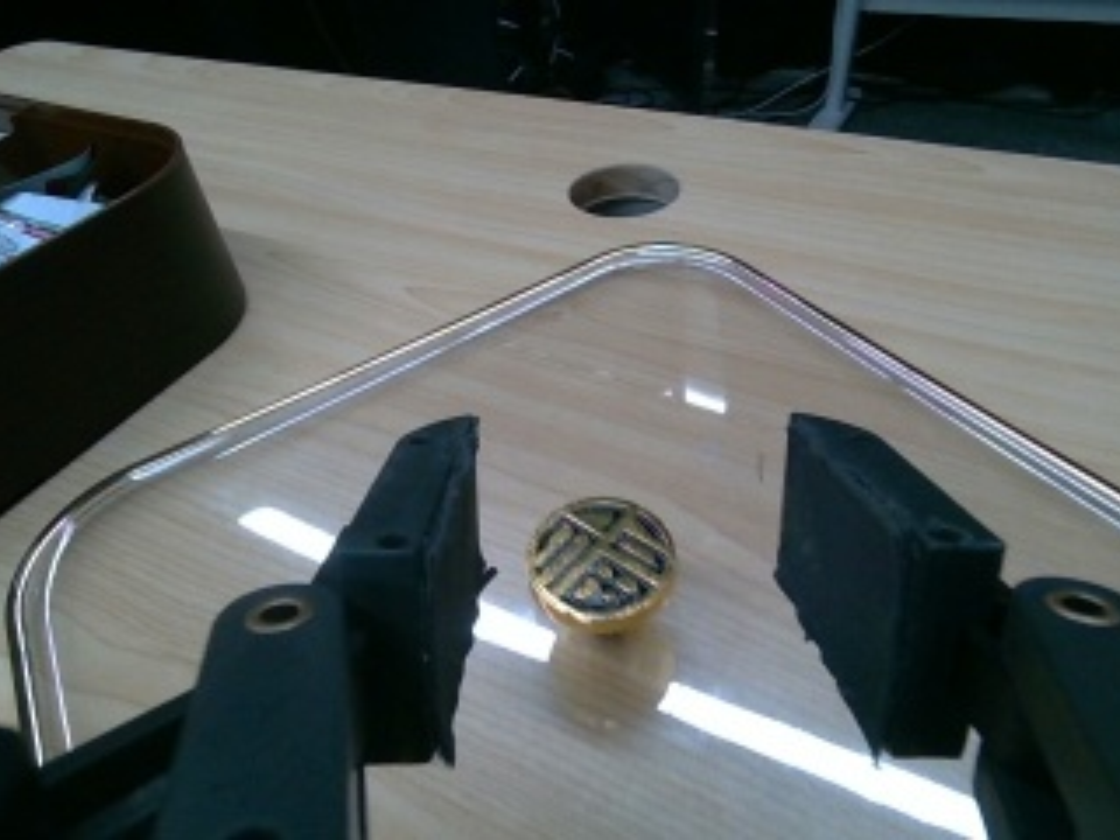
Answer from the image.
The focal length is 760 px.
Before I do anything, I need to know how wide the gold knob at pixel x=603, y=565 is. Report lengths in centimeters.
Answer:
3.3
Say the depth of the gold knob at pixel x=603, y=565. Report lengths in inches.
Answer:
6.4
